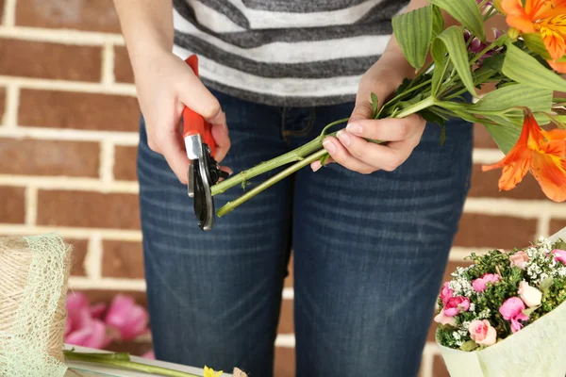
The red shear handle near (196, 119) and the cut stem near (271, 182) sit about 4.7 inches from each other.
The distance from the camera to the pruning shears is 38.2 inches.
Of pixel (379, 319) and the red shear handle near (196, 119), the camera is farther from pixel (379, 319).
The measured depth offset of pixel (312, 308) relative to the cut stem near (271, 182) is 12.0 inches.
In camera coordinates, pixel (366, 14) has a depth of 46.6 inches.
